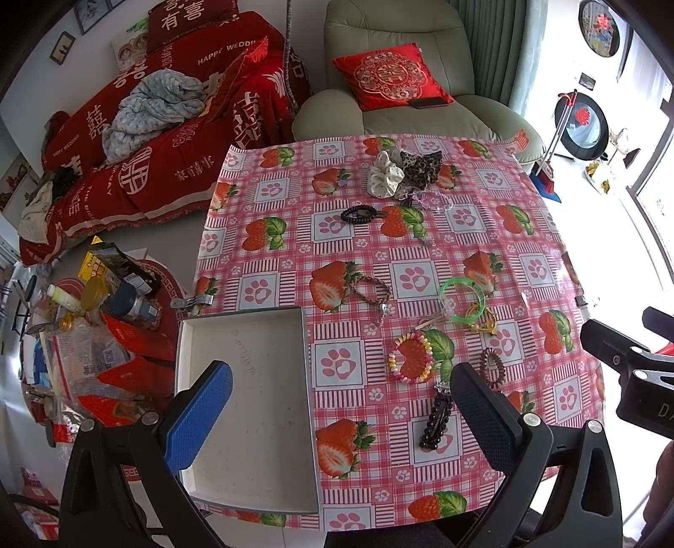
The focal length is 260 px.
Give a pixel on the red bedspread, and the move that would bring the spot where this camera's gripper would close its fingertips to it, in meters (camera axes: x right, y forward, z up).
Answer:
(177, 139), offset (-0.782, 0.784, 0.748)

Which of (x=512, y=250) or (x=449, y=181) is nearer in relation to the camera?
(x=512, y=250)

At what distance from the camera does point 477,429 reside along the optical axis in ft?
0.26

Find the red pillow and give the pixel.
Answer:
[189, 16]

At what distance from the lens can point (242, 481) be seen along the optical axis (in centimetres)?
28.0

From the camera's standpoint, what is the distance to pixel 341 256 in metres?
0.43

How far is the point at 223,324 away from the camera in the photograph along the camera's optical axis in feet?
1.26

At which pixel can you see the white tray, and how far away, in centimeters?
(249, 379), 34.9 centimeters

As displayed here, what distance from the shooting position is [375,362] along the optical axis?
1.155 ft

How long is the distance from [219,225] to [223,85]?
0.84 meters

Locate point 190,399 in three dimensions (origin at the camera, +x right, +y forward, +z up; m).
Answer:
(-0.055, 0.078, -0.041)

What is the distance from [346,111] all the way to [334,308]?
80.3 centimetres

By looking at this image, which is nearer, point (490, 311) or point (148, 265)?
point (490, 311)

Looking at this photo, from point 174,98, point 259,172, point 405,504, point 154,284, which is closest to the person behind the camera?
point 405,504

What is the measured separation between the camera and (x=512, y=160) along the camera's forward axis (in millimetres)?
526

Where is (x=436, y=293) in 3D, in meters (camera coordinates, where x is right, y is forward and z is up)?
(0.151, 0.389, -0.008)

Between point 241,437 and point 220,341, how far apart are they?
15.5 centimetres

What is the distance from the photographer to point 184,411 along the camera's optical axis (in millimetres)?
71

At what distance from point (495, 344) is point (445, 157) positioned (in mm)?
446

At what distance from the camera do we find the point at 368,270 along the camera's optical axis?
16.36 inches
